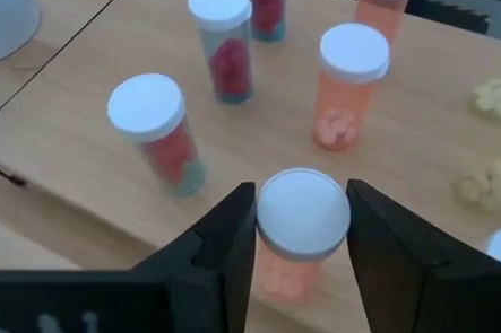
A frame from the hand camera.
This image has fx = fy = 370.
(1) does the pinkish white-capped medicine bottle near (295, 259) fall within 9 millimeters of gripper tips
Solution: no
